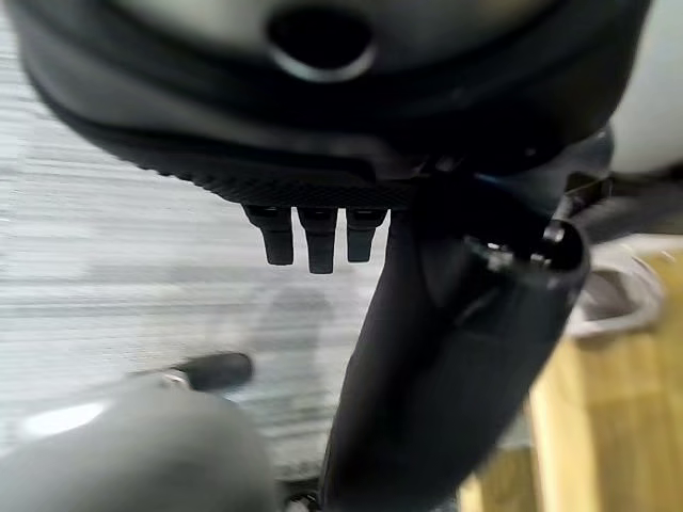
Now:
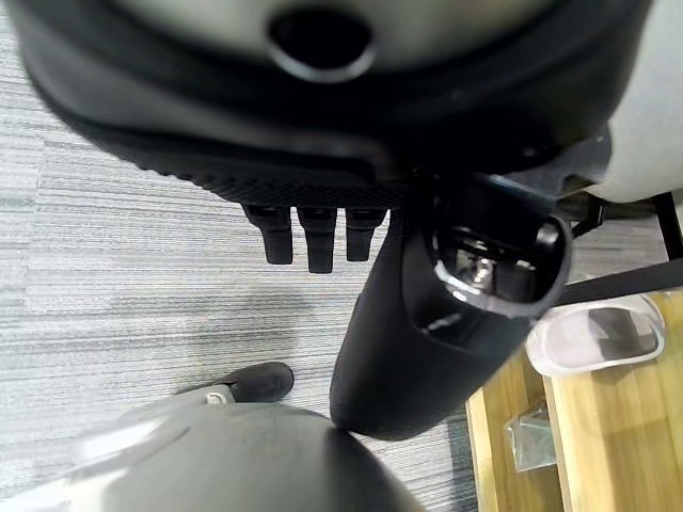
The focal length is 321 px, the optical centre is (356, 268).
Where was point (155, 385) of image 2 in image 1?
[129, 353]
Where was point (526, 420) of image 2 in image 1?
hidden
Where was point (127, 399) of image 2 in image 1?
[101, 366]
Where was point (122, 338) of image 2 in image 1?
[97, 306]
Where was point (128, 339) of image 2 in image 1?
[104, 307]
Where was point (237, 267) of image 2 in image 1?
[217, 239]
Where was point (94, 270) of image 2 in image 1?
[73, 237]
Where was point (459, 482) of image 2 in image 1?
hidden
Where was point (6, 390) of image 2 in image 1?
out of view
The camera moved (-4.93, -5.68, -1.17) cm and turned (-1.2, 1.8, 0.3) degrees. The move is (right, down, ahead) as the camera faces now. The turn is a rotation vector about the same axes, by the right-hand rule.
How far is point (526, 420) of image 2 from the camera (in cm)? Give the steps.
In image 1: hidden, so can't triangulate
Depth by eye ≈ 51.8 cm
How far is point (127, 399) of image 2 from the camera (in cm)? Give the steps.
In image 1: (101, 366)
Lens distortion: small
With the camera's turn undone = (101, 366) rotated by (1.2, -1.8, -0.3) degrees = (86, 363)
Shift in x = 86 - 127 = -41 px
Pixels from centre = 86 - 356 = -270 px
Depth = (focal length * move right - pixels from centre * move ahead) / shift = (321 * (-4.93) - (-270) * (-1.17)) / (-41) = (-1582.53 - 315.9) / (-41) = -1898.43 / (-41) = 46.3 cm
